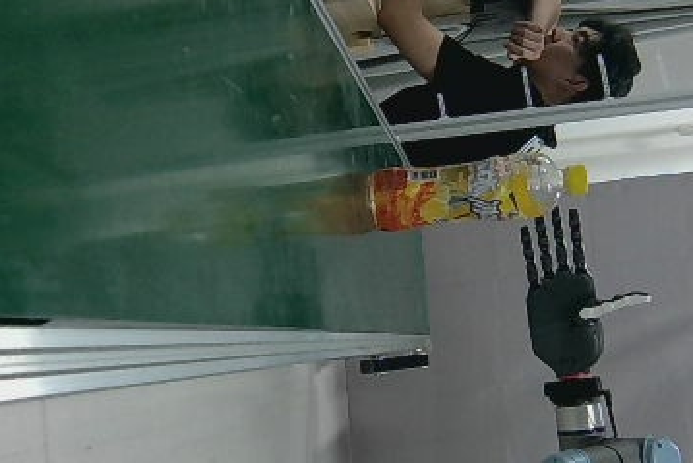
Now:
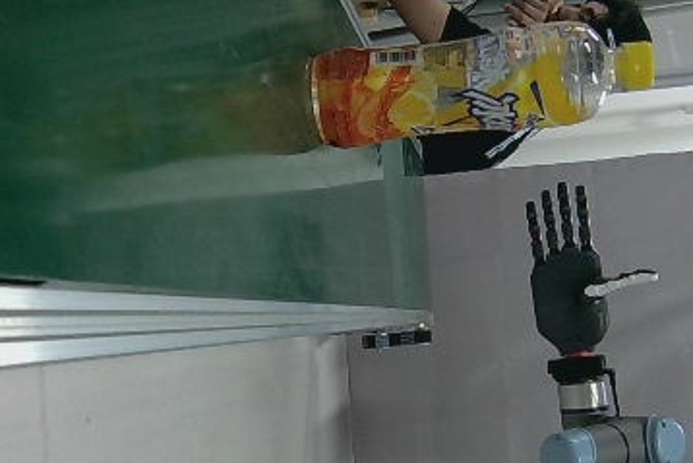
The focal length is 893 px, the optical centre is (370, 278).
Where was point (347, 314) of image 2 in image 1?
[345, 341]
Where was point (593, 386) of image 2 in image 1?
[589, 407]
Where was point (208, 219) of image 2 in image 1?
[201, 256]
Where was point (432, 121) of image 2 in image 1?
moved
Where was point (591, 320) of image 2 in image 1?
[586, 342]
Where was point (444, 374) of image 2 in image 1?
[443, 398]
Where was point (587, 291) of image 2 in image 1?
[581, 314]
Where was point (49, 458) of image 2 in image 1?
out of view
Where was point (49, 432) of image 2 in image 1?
[51, 461]
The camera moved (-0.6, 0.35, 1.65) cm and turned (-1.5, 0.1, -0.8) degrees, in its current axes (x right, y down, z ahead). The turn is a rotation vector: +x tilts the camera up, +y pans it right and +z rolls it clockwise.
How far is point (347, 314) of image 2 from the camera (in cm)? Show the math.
Same point in image 1: (345, 341)
Lens distortion: small
Corrected for the turn = (345, 341) rotated by (1.5, -0.1, 0.8) degrees = (343, 317)
Shift in x = 343 - 347 = -4 px, too small to triangulate
Depth ≈ 67.8 cm
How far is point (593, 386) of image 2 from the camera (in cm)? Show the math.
Same point in image 1: (589, 407)
Lens distortion: small
Corrected for the turn = (589, 407) rotated by (1.5, -0.1, 0.8) degrees = (585, 386)
Shift in x = 585 - 593 = -8 px, too small to triangulate
Depth ≈ 131.0 cm
